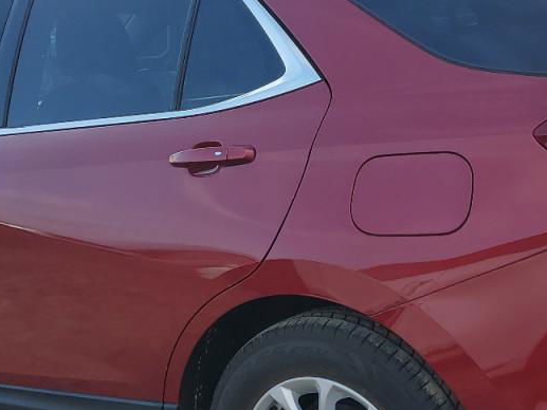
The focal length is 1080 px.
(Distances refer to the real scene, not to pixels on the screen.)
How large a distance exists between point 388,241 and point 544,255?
0.35 m

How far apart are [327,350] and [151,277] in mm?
571

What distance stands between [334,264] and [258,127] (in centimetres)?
43

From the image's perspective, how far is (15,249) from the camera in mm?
3164

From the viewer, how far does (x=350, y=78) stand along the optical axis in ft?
8.58

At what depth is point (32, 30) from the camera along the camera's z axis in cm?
338

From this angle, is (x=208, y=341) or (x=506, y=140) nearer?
(x=506, y=140)

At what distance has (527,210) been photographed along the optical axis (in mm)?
2288

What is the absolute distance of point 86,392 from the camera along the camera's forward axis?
10.2 ft

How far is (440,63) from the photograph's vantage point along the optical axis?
2516 millimetres

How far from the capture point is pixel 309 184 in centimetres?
258

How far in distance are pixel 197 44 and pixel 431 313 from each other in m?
1.04

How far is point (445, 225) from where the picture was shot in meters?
2.37

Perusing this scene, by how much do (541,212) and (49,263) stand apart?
4.79 ft

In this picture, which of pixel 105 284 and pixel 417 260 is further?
pixel 105 284

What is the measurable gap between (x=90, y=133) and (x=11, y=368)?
2.63 ft

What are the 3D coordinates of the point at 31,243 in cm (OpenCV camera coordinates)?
(-70, 11, 312)

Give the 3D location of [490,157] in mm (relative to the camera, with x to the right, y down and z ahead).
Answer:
(468, -101, 2345)

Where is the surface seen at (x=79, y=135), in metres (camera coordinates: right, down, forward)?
(-0.55, -0.20, 3.09)

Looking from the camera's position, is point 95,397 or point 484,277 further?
point 95,397

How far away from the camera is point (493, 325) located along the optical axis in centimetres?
233
